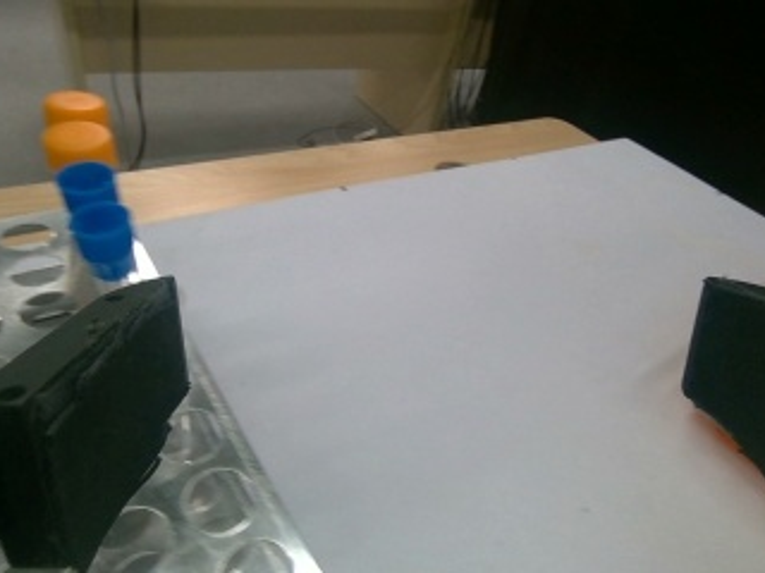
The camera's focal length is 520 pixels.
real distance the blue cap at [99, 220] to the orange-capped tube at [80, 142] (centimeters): 4
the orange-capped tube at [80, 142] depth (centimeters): 17
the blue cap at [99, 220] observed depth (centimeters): 15
